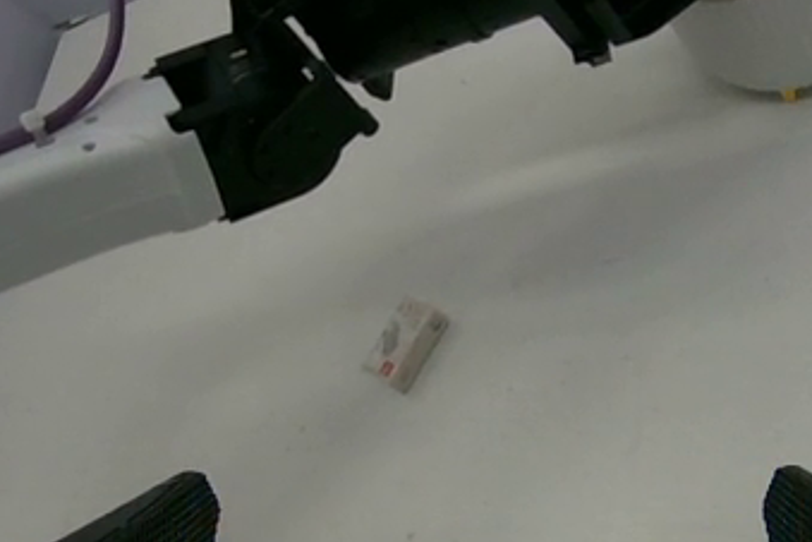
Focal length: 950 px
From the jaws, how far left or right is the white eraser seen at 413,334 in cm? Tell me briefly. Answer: For the white eraser seen at 413,334: 5.1cm to the left.
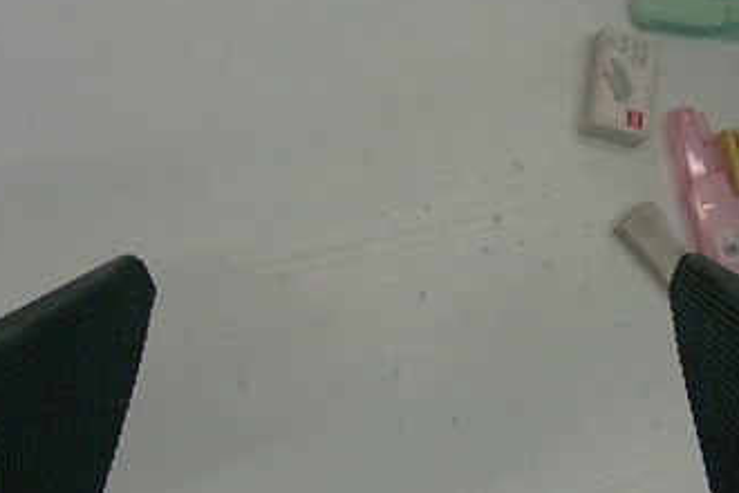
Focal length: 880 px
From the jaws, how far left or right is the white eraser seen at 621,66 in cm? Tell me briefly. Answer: For the white eraser seen at 621,66: 9.4cm to the right.
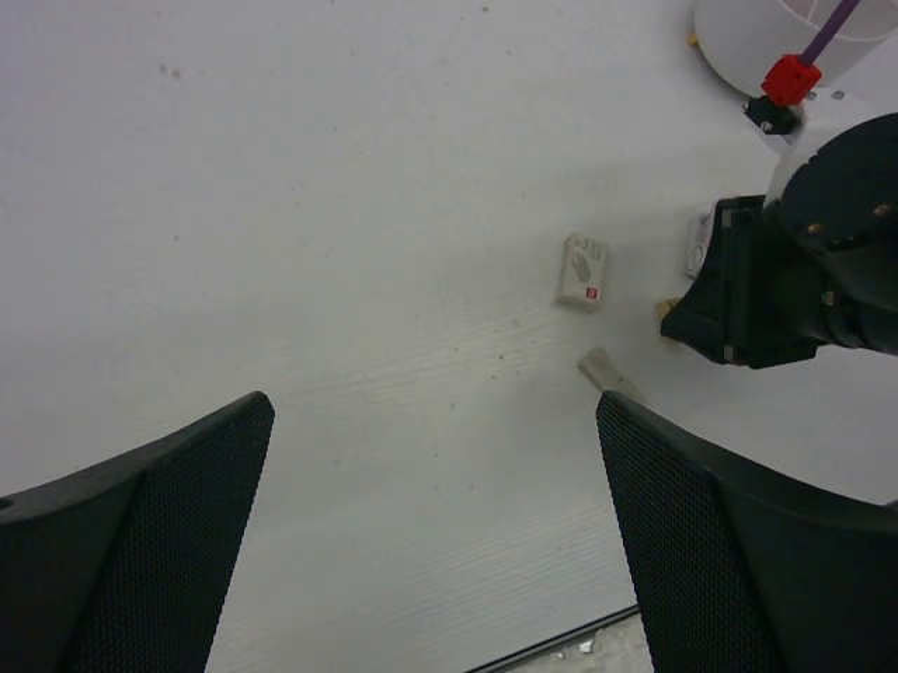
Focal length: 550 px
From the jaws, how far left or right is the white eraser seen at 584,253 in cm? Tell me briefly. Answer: For the white eraser seen at 584,253: 10.5cm to the right.
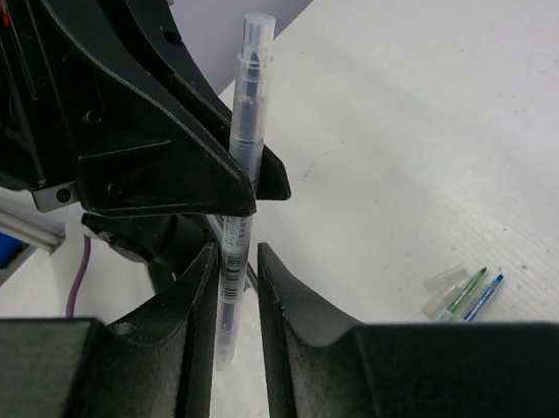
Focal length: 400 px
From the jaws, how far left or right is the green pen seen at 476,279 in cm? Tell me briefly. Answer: For the green pen seen at 476,279: 18.3cm to the right.
